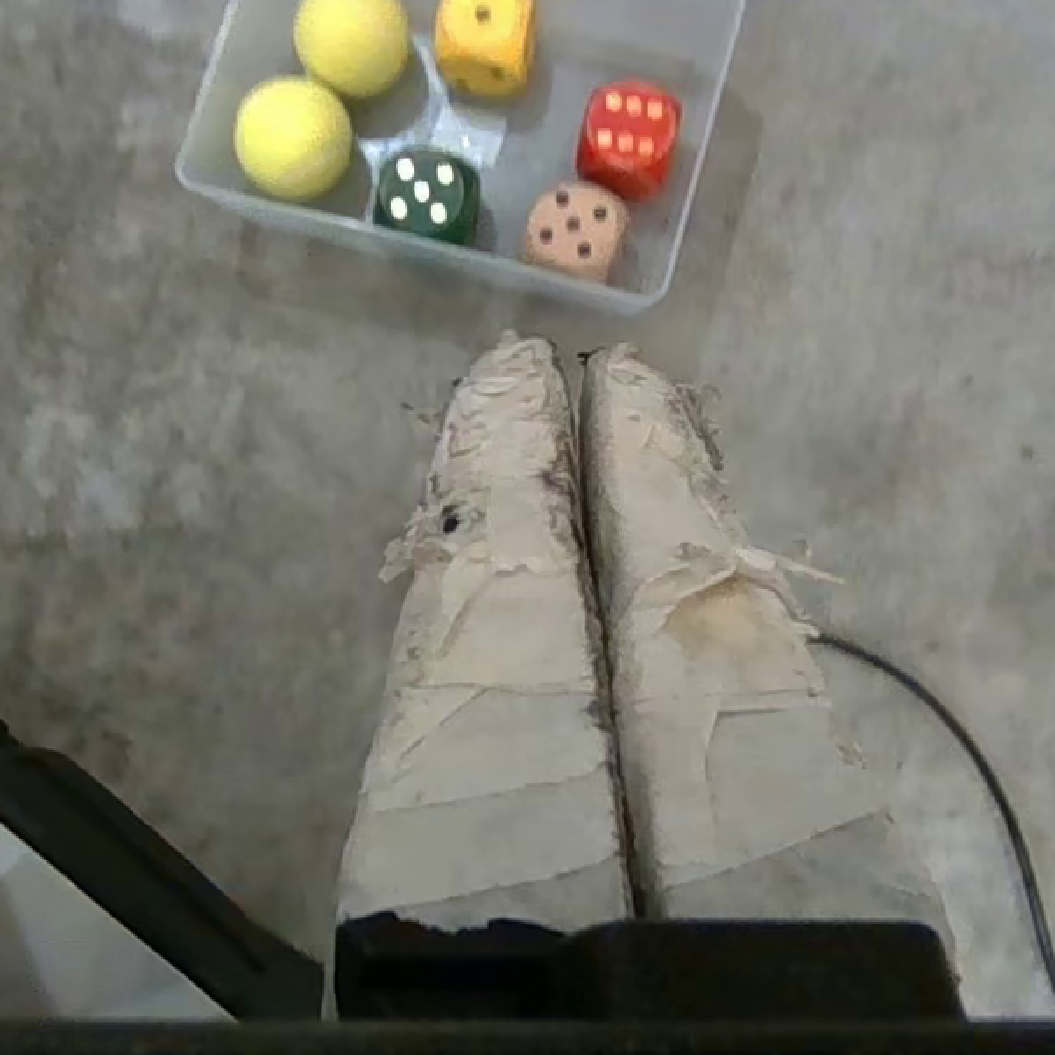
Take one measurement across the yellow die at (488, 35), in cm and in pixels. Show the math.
Physical span ≈ 5.3 cm
Endpoints: (435, 33), (533, 37)
Span in the image = √((533 - 435)² + (37 - 33)²) = 98 px
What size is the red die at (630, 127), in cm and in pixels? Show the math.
Physical span ≈ 6.0 cm
Endpoints: (614, 191), (643, 80)
Span in the image = √((643 - 614)² + (191 - 80)²) = 115 px
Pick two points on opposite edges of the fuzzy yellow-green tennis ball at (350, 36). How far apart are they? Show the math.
Physical span ≈ 6.4 cm
Endpoints: (293, 36), (409, 36)
Span in the image = 409 - 293 = 116 px
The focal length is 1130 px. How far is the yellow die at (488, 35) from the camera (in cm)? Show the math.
Distance = focal length × physical span / span in the image = 1130 × 5.3 / 98 = 61.1 cm
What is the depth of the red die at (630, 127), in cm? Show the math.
Distance = focal length × physical span / span in the image = 1130 × 6.0 / 115 = 59.0 cm
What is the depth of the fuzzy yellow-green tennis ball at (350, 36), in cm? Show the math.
Distance = focal length × physical span / span in the image = 1130 × 6.4 / 116 = 62.3 cm
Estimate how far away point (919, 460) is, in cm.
61.1
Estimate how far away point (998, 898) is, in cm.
57.8
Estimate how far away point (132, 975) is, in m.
0.377
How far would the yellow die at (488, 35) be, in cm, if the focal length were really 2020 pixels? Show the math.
Distance = focal length × physical span / span in the image = 2020 × 5.3 / 98 = 109.2 cm
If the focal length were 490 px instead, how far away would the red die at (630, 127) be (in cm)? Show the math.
Distance = focal length × physical span / span in the image = 490 × 6.0 / 115 = 25.6 cm
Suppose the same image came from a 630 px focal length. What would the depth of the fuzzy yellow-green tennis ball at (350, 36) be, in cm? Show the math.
Distance = focal length × physical span / span in the image = 630 × 6.4 / 116 = 34.8 cm
